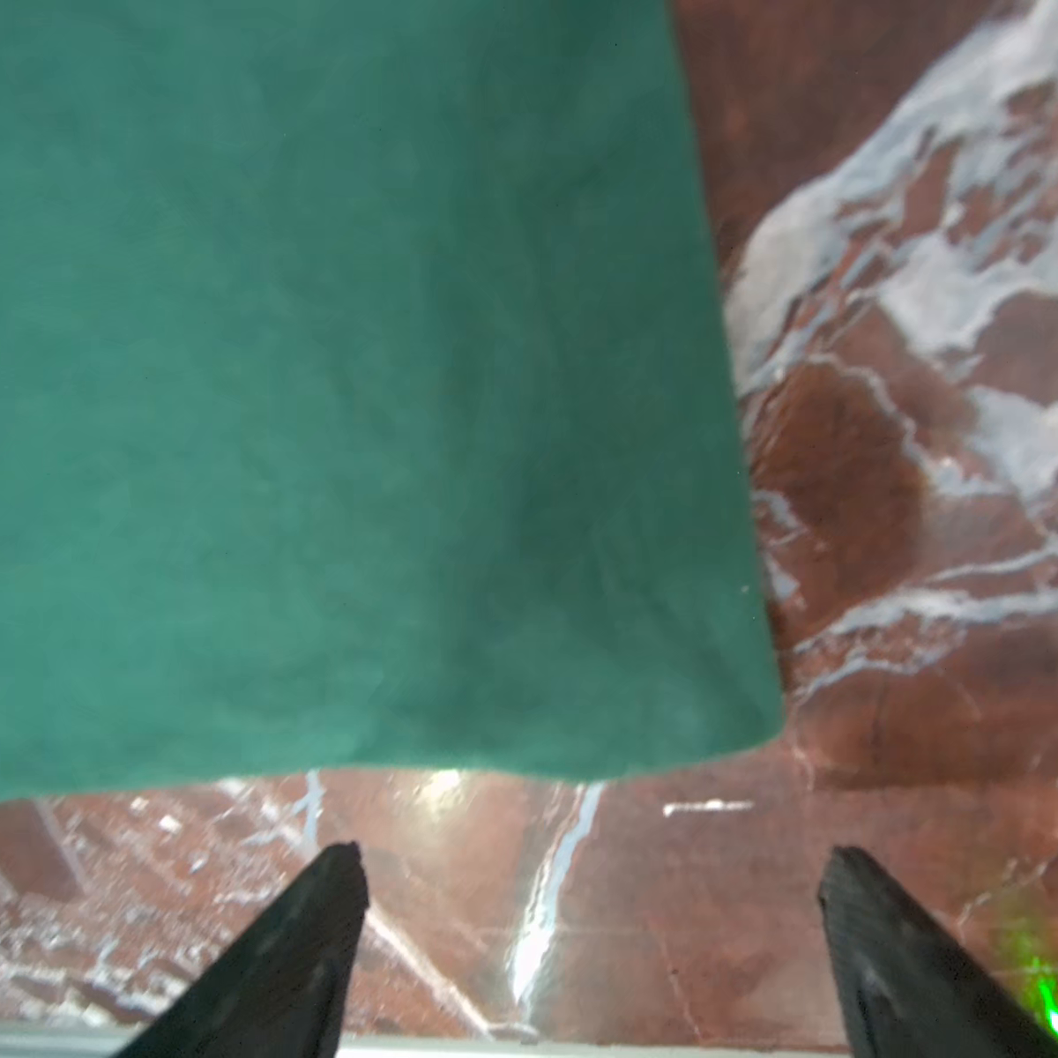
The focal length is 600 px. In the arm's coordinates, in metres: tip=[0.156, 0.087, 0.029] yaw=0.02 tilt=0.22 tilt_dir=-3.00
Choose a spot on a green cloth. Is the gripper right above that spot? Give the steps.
Green cloth: at (251, 460)
Spot straight below the gripper: (604, 758)
Gap right in the picture ≈ -0.059 m
Gap up in the picture ≈ 0.052 m
Picture right, in the arm's axes = (cos(yaw), sin(yaw)) = (cos(0.02), sin(0.02)) = (1.000, 0.020)
Picture up, in the arm's axes = (-sin(yaw), cos(yaw)) = (-0.020, 1.000)
Move = gap right × picture right + gap up × picture up = -0.059 × (1.000, 0.020) + 0.052 × (-0.020, 1.000) = (-0.060, 0.051) m
Target = tip + move = (0.156, 0.087) + (-0.060, 0.051) = (0.096, 0.138) m
Distance to move = √((-0.060)² + 0.051²) = 0.079 m
Lined up (within 0.02 m)? 0.079 ≥ 0.02, so no
